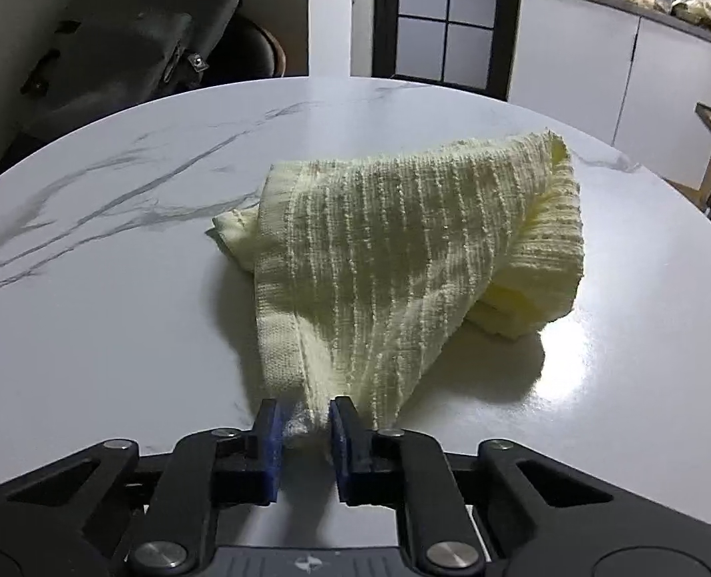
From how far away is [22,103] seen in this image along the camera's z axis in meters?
0.666

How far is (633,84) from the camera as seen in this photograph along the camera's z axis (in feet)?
5.383

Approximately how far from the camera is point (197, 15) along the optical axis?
67.6cm

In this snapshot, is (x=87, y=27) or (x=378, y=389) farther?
(x=87, y=27)

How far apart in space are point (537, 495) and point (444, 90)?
1.560 ft

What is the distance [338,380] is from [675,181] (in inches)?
86.99

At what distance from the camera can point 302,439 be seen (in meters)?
0.147

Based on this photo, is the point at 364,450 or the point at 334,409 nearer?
the point at 364,450

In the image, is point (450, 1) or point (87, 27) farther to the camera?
point (450, 1)

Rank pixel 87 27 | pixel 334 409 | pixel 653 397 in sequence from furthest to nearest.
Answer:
pixel 87 27 → pixel 653 397 → pixel 334 409

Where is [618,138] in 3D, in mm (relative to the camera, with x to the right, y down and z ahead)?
(1113, -623, 1803)

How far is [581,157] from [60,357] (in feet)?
1.288

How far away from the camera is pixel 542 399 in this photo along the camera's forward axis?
185 mm

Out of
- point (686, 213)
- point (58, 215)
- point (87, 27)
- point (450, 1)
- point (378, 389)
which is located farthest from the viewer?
point (450, 1)

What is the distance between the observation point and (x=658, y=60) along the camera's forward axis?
5.022ft

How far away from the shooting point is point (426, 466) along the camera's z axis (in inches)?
3.31

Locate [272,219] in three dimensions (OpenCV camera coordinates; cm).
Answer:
(-3.5, -3.0, 20.9)

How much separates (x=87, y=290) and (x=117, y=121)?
250 mm

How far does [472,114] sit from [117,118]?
0.326 metres

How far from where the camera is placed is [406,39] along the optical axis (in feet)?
7.801

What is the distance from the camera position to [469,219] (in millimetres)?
187

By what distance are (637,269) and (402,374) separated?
18.5 cm

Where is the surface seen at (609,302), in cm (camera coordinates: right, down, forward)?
(13.3, 0.7, 23.4)
